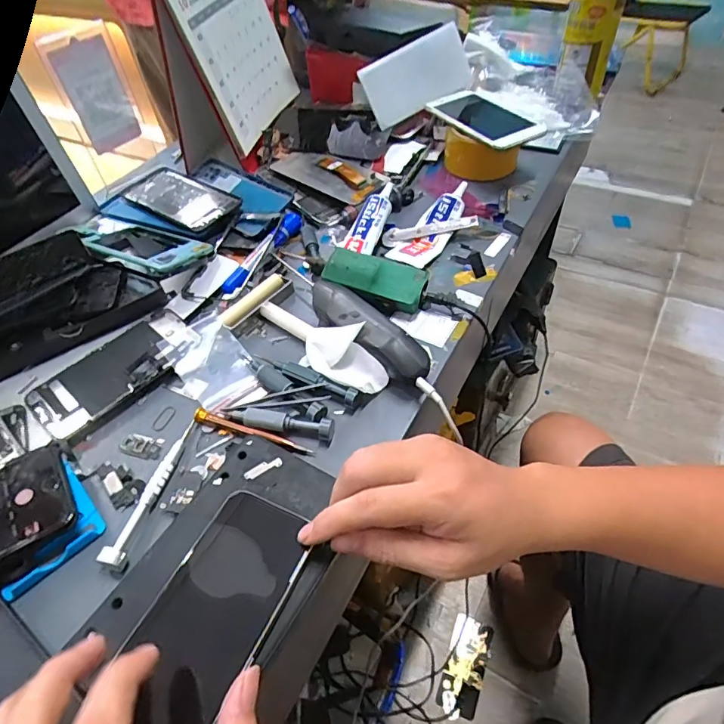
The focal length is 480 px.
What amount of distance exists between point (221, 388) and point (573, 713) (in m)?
0.882

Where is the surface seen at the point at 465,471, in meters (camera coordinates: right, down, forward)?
(0.061, 0.065, 0.285)

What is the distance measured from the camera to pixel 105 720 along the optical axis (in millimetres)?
197

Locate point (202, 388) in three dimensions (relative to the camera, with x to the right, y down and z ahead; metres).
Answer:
(-0.141, 0.024, 0.420)

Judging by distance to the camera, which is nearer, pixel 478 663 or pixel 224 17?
pixel 224 17

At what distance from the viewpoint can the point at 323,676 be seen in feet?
2.275

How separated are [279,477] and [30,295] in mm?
317

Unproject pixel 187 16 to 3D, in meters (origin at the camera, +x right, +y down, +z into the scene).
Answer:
(-0.194, -0.384, 0.531)

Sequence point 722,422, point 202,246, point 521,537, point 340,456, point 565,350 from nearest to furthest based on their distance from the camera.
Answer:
point 521,537, point 340,456, point 202,246, point 722,422, point 565,350

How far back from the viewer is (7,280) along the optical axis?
462 mm

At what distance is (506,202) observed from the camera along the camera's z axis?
22.24 inches

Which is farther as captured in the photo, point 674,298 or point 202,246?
point 674,298

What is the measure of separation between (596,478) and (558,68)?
599 mm

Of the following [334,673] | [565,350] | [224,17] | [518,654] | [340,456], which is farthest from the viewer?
[565,350]

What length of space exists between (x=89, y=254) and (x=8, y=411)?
17.4cm

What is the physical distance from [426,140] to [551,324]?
0.918 metres

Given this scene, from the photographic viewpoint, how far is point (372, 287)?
0.456 m

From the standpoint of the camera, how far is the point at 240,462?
1.170 feet

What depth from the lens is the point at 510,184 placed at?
0.593 metres

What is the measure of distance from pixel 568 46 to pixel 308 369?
58.0cm

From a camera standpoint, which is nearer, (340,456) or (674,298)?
(340,456)

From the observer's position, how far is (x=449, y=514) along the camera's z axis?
276 mm

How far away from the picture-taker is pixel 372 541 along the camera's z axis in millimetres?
291
